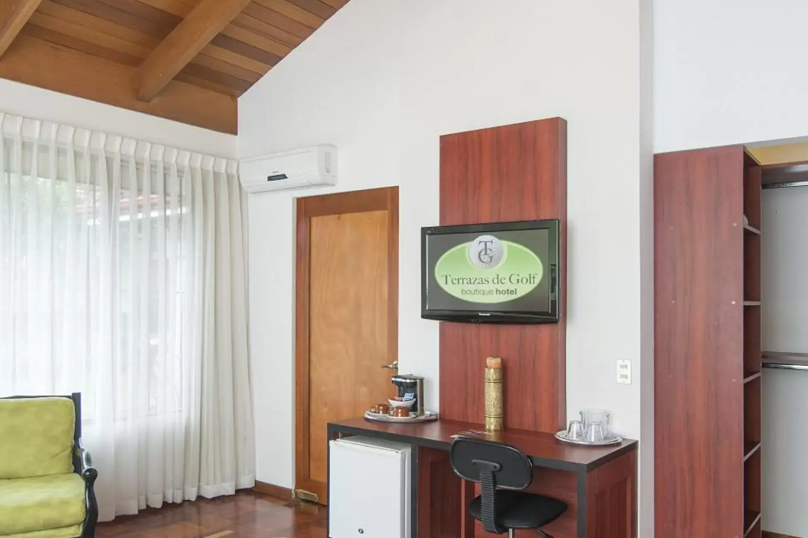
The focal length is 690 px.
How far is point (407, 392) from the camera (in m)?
4.035
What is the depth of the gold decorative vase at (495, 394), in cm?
366.0
